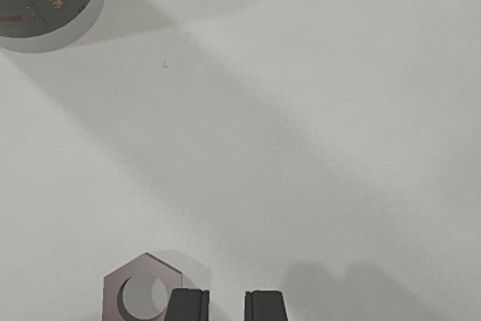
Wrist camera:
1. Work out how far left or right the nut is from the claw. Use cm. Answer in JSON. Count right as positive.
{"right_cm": -3.7}
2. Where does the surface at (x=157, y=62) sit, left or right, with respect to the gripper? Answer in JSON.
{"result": "left"}
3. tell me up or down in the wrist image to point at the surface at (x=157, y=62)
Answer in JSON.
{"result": "up"}
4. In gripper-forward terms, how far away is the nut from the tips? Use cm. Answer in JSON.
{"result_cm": 2.4}
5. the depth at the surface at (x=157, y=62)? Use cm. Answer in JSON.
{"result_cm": 18.9}
